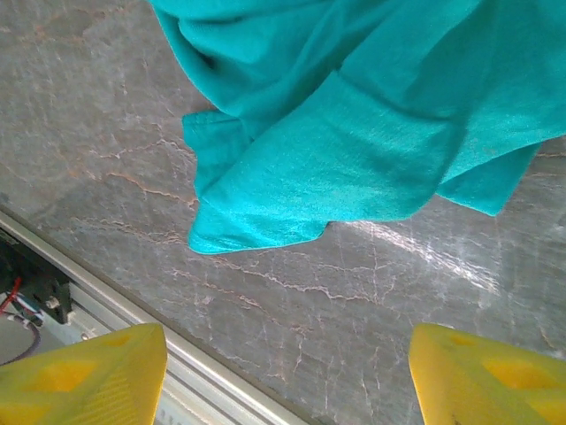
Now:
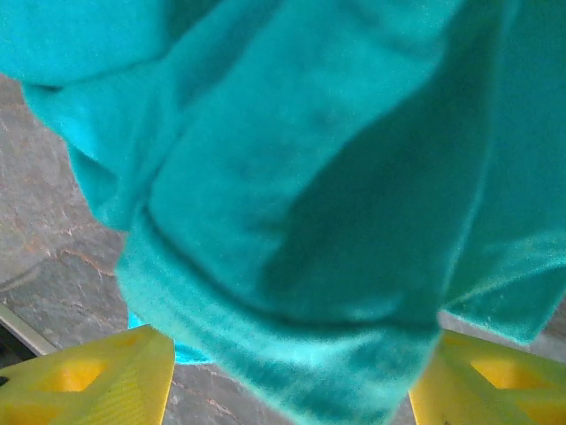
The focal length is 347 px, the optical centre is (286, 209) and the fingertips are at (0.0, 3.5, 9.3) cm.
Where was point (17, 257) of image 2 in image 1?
[57, 182]
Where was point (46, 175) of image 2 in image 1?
[98, 103]
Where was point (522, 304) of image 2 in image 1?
[495, 185]
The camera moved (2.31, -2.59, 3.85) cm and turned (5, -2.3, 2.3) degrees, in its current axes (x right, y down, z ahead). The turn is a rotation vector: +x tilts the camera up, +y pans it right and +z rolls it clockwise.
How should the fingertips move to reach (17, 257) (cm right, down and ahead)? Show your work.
In image 1: (57, 182)
Lens distortion: small
Corrected for the turn = (57, 182) rotated by (-5, 2.3, -2.3) degrees = (77, 221)
Disparity in x = 77 - 17 = 60 px
Pixels from centre = 77 - 286 = -209 px
Depth = (focal length · move right - pixels from centre · move ahead) / disparity = (347 · 2.31 - (-209) · 3.85) / 60 = (801.57 - (-804.65)) / 60 = 1606.22 / 60 = 26.8 cm
Right of the camera ≈ -21.1 cm
Down from the camera ≈ 3.7 cm
Offset = (right, down, depth) - fingertips = (-21.1, 3.7, 26.8) - (0.0, 3.5, 9.3) = (-21.1, 0.2, 17.5) cm
Is that point where the fingertips would close? no
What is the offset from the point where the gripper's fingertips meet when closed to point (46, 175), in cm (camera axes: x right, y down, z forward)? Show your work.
In image 1: (98, 103)
Lens distortion: small
Corrected for the turn = (98, 103) rotated by (-5, 2.3, -2.3) degrees = (116, 144)
Disparity in x = 116 - 46 = 70 px
Pixels from centre = 116 - 286 = -170 px
Depth = (focal length · move right - pixels from centre · move ahead) / disparity = (347 · 2.31 - (-170) · 3.85) / 70 = (801.57 - (-654.5)) / 70 = 1456.07 / 70 = 20.8 cm
Right of the camera ≈ -14.6 cm
Down from the camera ≈ -2.1 cm
Offset = (right, down, depth) - fingertips = (-14.6, -2.1, 20.8) - (0.0, 3.5, 9.3) = (-14.6, -5.6, 11.5) cm
Is that point where the fingertips would close? no
